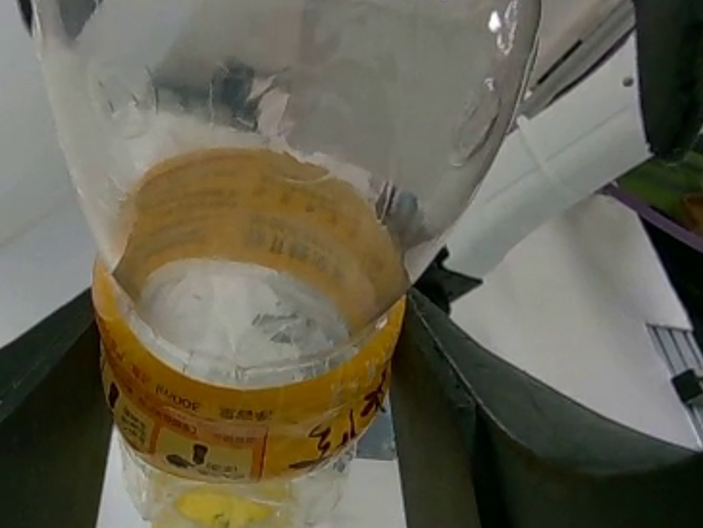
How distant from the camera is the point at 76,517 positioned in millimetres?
116

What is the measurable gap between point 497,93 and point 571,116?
1.325 feet

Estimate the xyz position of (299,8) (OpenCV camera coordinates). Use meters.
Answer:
(-0.005, -0.024, 0.070)

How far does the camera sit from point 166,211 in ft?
0.274

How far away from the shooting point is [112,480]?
480 millimetres

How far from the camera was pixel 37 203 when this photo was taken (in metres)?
0.488

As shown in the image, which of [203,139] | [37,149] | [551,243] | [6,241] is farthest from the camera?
[551,243]

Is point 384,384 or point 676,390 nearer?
point 384,384

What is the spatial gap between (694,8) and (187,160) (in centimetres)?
7.1

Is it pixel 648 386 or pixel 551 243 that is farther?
pixel 551 243

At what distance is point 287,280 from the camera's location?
0.299ft

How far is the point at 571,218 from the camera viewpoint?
0.992 m

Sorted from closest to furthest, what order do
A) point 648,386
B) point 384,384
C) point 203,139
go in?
point 203,139 → point 384,384 → point 648,386

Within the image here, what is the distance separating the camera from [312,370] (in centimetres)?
10.6

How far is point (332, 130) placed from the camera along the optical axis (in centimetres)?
7.7

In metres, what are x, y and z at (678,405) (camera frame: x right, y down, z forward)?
(0.359, 0.154, 0.878)

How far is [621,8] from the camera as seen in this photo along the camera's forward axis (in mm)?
744

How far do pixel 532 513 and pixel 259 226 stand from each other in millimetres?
40

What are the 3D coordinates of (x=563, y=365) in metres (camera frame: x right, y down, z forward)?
(0.215, 0.102, 0.805)

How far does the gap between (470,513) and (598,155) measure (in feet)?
1.339

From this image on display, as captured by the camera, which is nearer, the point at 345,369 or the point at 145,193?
the point at 145,193

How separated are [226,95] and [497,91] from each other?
0.032 m
